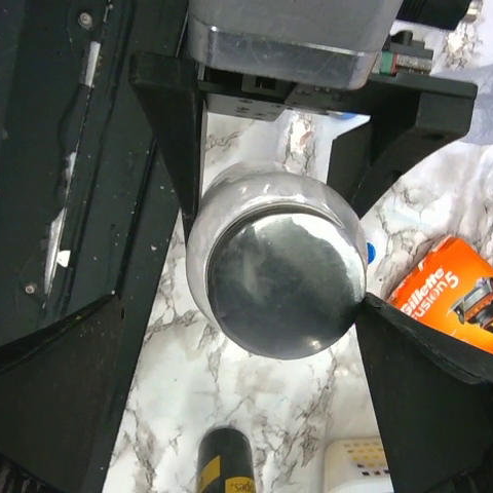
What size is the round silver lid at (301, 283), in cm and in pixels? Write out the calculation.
Physical size ~ 5.1 cm
Edges: (207, 283), (365, 283)
Size in pixels = 365 - 207 = 158 px
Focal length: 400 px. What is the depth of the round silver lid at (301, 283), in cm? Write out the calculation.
Depth = focal length * physical size / size in pixels = 400 * 5.1 / 158 = 12.9 cm
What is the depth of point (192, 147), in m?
0.166
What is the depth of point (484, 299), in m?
0.398
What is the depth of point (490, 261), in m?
0.411
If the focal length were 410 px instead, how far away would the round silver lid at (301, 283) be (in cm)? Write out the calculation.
Depth = focal length * physical size / size in pixels = 410 * 5.1 / 158 = 13.2 cm
